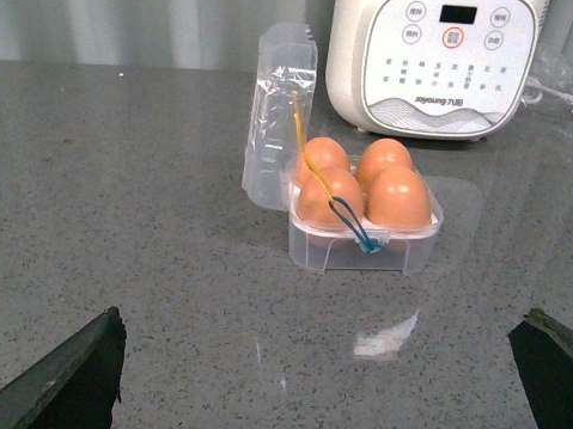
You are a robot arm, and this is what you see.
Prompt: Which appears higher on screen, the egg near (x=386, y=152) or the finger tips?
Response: The egg near (x=386, y=152) is higher in the photo.

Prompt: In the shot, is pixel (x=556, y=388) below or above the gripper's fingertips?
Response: In the shot, pixel (x=556, y=388) is below the gripper's fingertips.

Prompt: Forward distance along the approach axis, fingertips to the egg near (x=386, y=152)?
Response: The gripper's remaining advance to be level with the egg near (x=386, y=152) is 24.5 cm.

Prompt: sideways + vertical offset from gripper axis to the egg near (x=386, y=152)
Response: The alignment correction needed for the egg near (x=386, y=152) in the gripper's frame is 7.1 cm right and 5.6 cm down.

